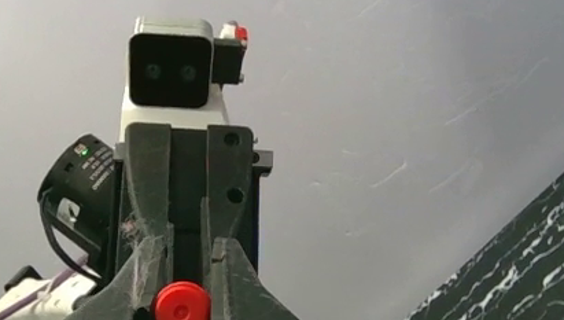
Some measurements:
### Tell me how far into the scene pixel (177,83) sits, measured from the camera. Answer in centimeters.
30.2 cm.

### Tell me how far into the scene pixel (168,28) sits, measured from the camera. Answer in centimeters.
29.4 cm.

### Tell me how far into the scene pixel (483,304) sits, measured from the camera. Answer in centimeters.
70.4 cm.

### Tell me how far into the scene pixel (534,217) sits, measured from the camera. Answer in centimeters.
77.0 cm.

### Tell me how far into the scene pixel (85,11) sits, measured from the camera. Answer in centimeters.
76.1 cm.

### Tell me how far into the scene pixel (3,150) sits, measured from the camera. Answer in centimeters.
76.9 cm.

